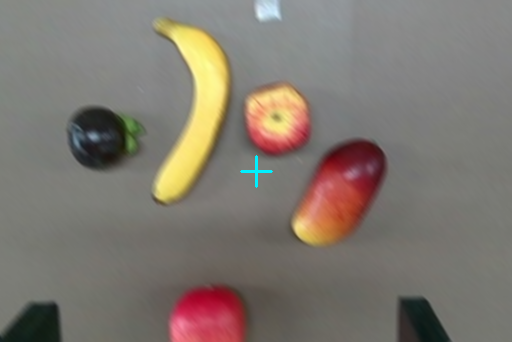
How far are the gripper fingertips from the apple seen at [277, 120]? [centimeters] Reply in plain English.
Approximately 39.3 cm.
